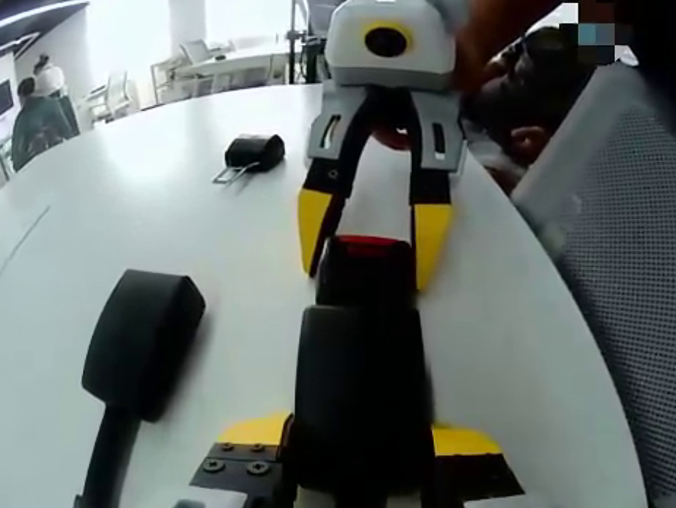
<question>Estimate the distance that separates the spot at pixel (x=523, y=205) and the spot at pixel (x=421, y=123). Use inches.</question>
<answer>6.0</answer>
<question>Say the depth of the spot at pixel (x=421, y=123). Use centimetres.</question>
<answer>17.7</answer>
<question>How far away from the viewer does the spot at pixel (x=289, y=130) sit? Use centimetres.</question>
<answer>37.1</answer>
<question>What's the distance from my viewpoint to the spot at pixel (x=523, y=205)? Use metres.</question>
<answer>0.257</answer>
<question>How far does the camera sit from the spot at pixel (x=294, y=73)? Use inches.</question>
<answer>62.6</answer>
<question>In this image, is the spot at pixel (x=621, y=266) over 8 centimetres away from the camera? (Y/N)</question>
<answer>Y</answer>
